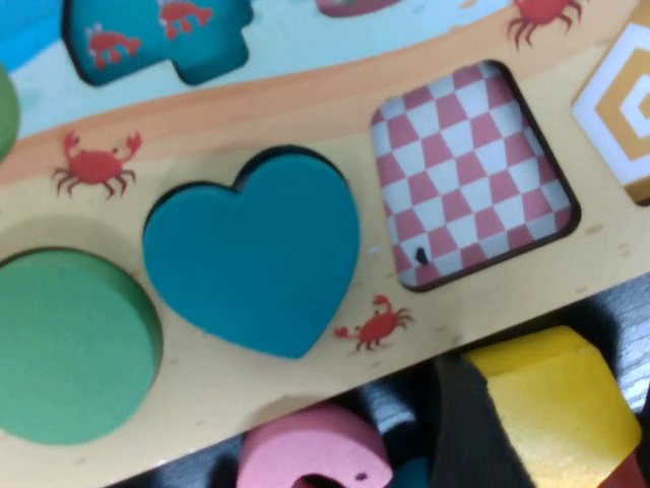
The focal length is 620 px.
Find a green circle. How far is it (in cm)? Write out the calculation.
Pixel: (66, 346)
Edge pixels: (81, 252), (81, 442)
Size in the image = 442 - 252 = 190 px
Real size ≈ 3.3 cm
Distance = focal length × real size / size in the image = 620 × 3.3 / 190 = 10.8 cm
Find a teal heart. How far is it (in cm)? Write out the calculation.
Pixel: (253, 254)
Edge pixels: (157, 205), (351, 277)
Size in the image = √((351 - 157)² + (277 - 205)²) = 207 px
Real size ≈ 3.4 cm
Distance = focal length × real size / size in the image = 620 × 3.4 / 207 = 10.2 cm
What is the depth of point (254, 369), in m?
0.114
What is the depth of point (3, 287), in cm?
10.3
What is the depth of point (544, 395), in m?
0.111
